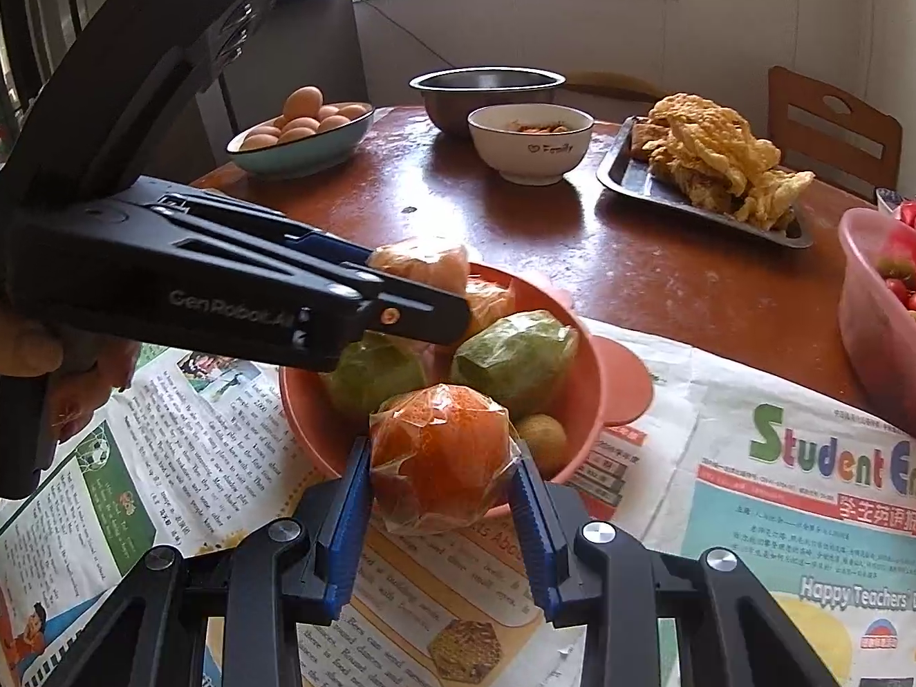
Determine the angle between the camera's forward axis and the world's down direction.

46 deg

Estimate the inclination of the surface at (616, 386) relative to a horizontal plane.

5 deg

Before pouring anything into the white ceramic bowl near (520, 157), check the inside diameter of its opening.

111 millimeters

